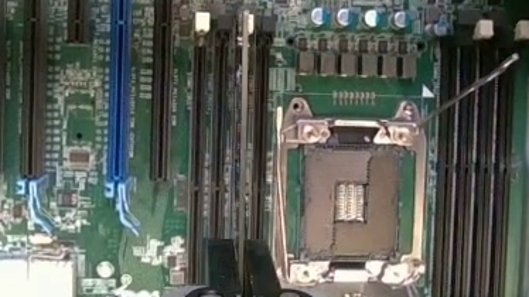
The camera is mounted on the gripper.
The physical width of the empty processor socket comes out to 48 mm.
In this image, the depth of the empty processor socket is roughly 278 mm.
